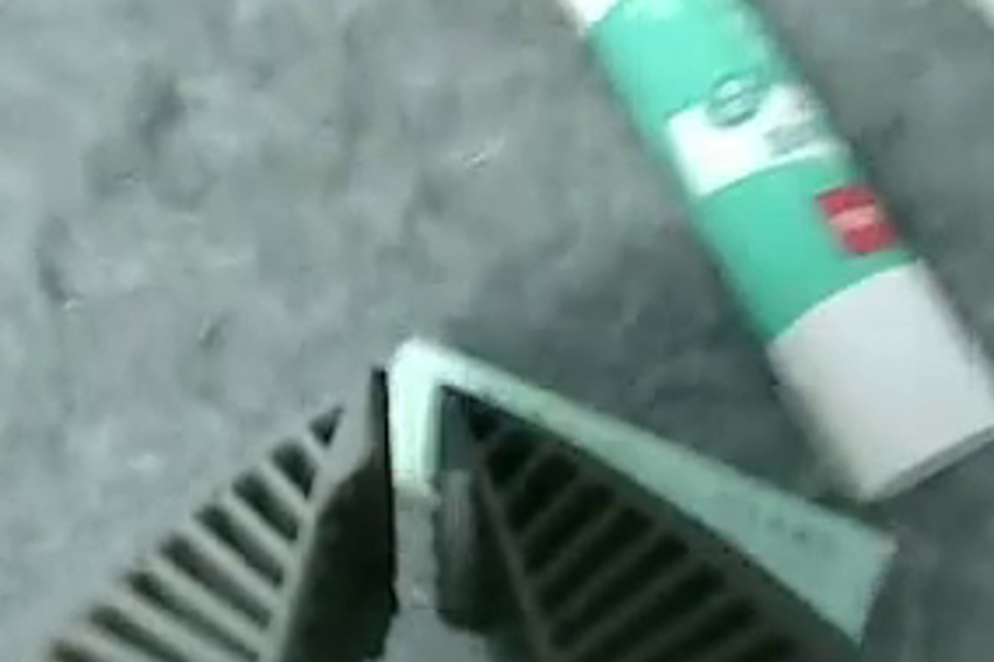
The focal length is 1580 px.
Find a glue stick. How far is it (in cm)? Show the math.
Location: (778, 194)
Opposite edges: (701, 230), (842, 138)
Size in the image = √((842 - 701)² + (230 - 138)²) = 168 px
Actual size ≈ 2.0 cm
Distance from the camera = focal length · actual size / size in the image = 1580 · 2.0 / 168 = 18.8 cm
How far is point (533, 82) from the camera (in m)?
0.21
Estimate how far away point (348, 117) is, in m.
0.21
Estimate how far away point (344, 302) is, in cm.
20.3
